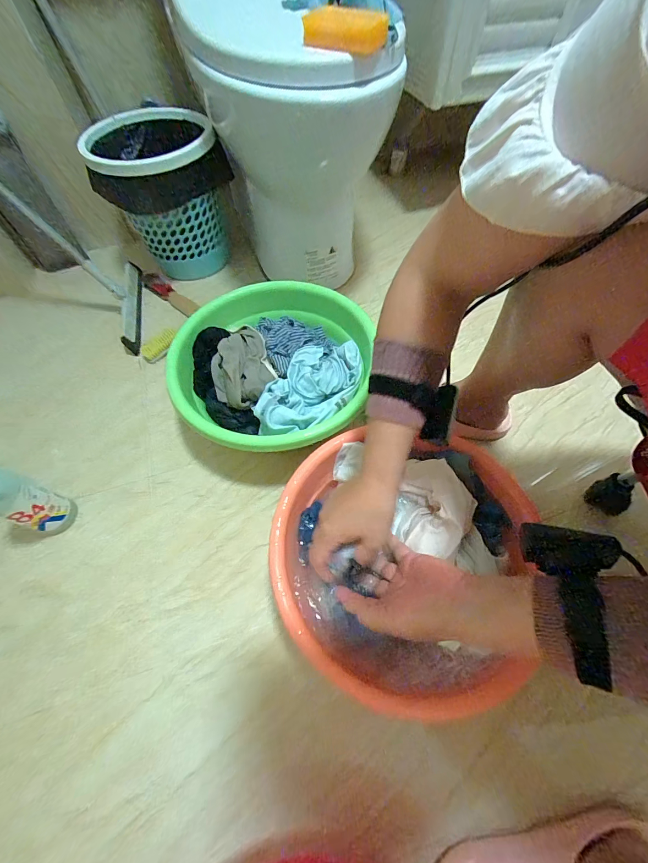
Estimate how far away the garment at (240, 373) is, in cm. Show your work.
Opposite edges: (244, 326), (243, 410)
True size ≈ 15.2 cm
Size in pixels = sqrt((244 - 243)^2 + (410 - 326)^2) = 84 px
Focal length ≈ 330 px
Distance from the camera = focal length * true size / size in pixels = 330 * 15.2 / 84 = 59.7 cm
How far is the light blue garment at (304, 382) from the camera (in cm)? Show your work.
Opposite edges: (262, 393), (356, 393)
True size ≈ 16.3 cm
Size in pixels = 356 - 262 = 94 px
Distance from the camera = focal length * true size / size in pixels = 330 * 16.3 / 94 = 57.2 cm
